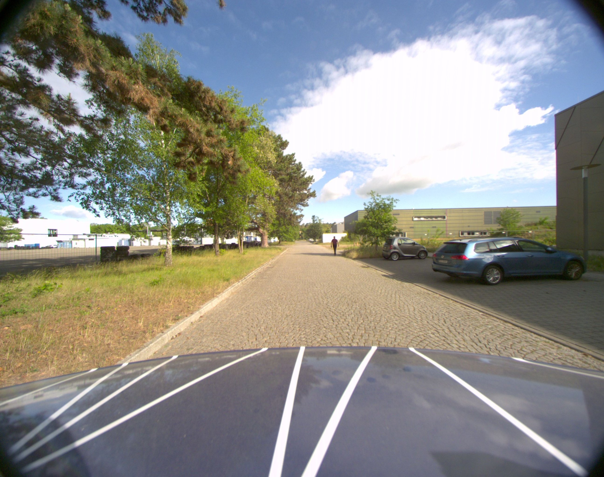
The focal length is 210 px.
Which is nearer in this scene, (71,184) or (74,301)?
(74,301)

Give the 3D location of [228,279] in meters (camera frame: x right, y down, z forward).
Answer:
(-2.79, 1.43, 7.89)

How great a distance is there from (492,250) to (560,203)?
15576mm

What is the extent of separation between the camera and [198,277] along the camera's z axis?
23.5 ft

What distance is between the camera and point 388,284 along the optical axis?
767cm

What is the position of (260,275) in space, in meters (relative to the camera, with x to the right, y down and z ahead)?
(-2.14, 1.71, 10.53)

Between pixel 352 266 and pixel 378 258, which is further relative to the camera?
pixel 378 258

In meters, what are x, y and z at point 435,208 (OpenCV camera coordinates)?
(43.30, -10.65, 69.31)

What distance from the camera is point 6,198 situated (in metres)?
6.91

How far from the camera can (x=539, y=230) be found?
5077 centimetres

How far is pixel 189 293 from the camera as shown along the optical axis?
18.4 ft

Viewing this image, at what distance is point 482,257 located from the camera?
21.9 feet

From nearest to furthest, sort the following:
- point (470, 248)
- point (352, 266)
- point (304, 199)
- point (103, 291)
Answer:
point (103, 291), point (470, 248), point (352, 266), point (304, 199)

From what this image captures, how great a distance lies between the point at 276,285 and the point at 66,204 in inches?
346

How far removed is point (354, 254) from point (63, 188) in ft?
52.7

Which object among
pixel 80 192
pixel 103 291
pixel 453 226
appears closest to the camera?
pixel 103 291

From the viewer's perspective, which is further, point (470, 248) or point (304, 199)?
point (304, 199)

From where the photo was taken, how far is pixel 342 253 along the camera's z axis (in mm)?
21996

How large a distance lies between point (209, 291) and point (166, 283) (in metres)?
1.43

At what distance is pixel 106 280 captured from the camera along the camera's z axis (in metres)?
6.52

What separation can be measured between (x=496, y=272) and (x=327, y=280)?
5.35 m

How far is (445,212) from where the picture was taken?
69278 millimetres

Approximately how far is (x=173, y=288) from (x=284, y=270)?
6526 millimetres
